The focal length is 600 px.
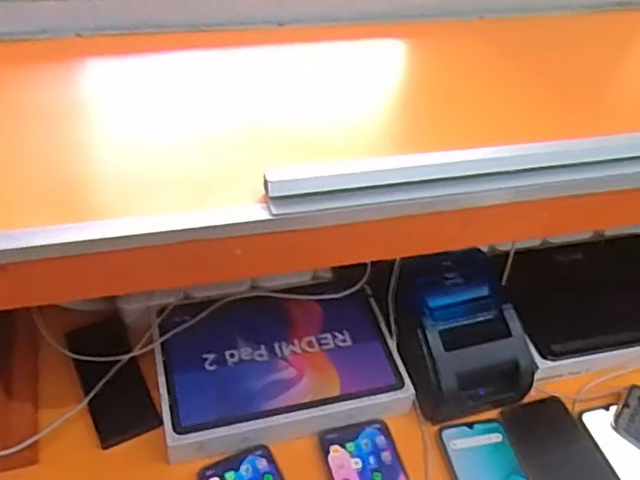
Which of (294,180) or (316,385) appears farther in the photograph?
(316,385)

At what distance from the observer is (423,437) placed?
66.7cm

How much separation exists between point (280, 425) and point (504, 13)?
21.83 inches

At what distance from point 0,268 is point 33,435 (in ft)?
0.908

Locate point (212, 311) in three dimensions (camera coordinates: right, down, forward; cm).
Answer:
(-12.8, 8.6, 71.9)

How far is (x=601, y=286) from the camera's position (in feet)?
2.731

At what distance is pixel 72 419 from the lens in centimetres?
64.4

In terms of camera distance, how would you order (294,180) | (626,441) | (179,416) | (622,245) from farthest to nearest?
(622,245) > (626,441) > (179,416) > (294,180)

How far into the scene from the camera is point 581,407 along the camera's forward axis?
72.6cm

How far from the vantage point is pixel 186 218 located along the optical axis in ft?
1.465

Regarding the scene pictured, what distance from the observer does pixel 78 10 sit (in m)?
0.641

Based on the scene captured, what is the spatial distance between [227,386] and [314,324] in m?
0.130

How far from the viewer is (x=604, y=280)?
2.741 feet

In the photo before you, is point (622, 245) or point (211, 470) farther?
point (622, 245)

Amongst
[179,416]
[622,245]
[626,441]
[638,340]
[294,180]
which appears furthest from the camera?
[622,245]

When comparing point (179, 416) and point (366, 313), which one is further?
point (366, 313)

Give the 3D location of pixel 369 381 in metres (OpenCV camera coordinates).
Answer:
(0.055, 0.157, 0.671)

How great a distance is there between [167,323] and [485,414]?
38.3 centimetres

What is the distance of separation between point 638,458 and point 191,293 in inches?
21.08

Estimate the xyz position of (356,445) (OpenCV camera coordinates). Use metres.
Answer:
(0.039, 0.221, 0.647)

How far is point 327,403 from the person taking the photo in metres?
0.653

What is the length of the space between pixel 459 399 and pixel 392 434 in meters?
0.084

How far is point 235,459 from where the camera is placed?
62.2 cm
